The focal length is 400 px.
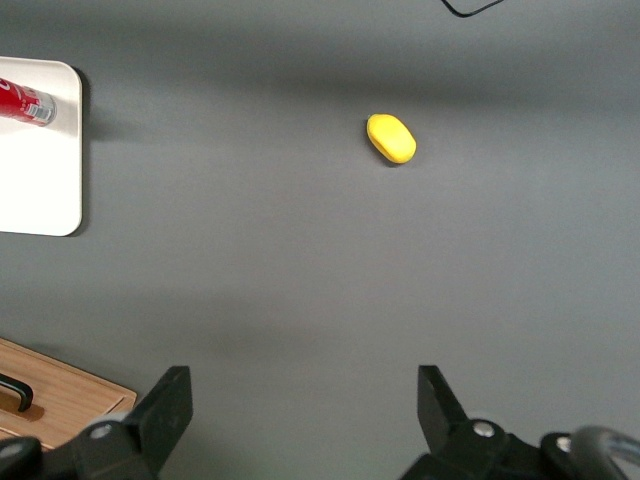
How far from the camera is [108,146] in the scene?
0.559 meters

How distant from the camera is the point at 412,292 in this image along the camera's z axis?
610 millimetres

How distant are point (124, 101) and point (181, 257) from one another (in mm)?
230

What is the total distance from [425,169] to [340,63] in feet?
0.625

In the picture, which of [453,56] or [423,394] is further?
[453,56]

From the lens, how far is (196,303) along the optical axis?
0.601m

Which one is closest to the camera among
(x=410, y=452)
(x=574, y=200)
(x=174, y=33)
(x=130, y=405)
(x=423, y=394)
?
(x=423, y=394)

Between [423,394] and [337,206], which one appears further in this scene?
[337,206]

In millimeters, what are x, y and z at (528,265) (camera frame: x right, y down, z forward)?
(308, 43, 608)

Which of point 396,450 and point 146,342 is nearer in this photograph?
point 146,342

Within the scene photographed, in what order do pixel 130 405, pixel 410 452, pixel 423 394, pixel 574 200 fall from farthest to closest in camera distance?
pixel 410 452 > pixel 130 405 > pixel 574 200 > pixel 423 394

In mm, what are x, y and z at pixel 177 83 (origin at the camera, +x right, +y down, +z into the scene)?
(-204, -211, 547)

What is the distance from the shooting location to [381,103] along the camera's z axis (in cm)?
56.1

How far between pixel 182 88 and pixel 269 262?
0.271 meters

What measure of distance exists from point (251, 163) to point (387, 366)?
1.239 feet

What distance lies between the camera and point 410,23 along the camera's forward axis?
0.543 m

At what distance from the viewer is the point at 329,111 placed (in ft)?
1.837

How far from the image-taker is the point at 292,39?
54.1cm

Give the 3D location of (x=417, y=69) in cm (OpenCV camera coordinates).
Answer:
(12.7, -23.4, 55.5)

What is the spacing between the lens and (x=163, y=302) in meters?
0.600

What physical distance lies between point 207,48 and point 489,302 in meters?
0.552

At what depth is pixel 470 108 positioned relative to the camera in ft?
1.855

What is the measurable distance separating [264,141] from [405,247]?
0.848 feet
